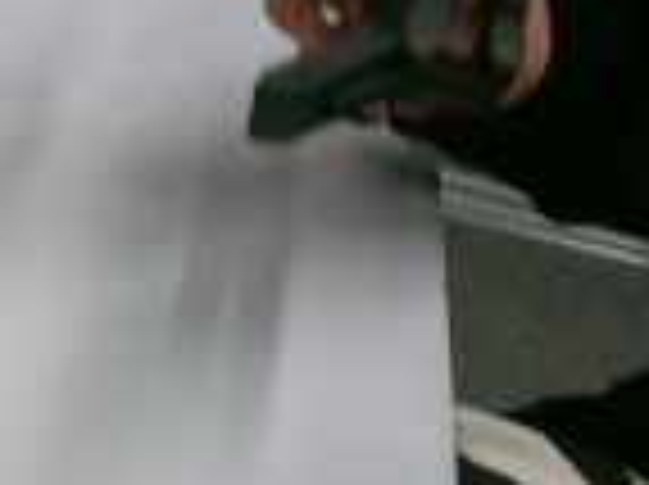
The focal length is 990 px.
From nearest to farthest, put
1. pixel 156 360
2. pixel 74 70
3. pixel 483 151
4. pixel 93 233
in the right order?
1. pixel 156 360
2. pixel 93 233
3. pixel 483 151
4. pixel 74 70

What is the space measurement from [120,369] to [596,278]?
1286mm

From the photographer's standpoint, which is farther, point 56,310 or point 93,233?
point 93,233

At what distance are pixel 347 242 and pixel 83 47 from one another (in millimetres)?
154

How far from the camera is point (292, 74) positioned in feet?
0.86

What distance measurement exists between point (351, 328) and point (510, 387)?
38.95 inches

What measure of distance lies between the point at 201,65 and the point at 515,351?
3.257 feet

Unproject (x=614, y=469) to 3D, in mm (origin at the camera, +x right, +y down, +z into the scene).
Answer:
(122, 99, 446)

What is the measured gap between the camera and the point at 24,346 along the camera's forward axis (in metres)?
0.32

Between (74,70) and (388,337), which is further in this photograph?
(74,70)

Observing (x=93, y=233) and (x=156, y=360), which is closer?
(x=156, y=360)

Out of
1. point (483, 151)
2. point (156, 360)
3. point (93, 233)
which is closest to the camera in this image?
point (156, 360)

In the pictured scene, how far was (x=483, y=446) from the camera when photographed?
0.41 m

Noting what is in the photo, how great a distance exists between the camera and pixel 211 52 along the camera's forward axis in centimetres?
47.0

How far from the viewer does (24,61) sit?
430 mm

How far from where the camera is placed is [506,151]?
39.6cm

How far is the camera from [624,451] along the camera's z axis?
18.57 inches

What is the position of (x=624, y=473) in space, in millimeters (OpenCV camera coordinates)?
(127, 102, 451)

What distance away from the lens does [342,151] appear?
445 mm

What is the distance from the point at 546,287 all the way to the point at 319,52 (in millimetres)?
1262

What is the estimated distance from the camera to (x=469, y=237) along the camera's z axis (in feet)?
4.99

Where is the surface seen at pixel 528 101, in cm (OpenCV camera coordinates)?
(7.1, -4.9, 38.4)

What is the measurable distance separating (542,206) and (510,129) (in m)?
0.04
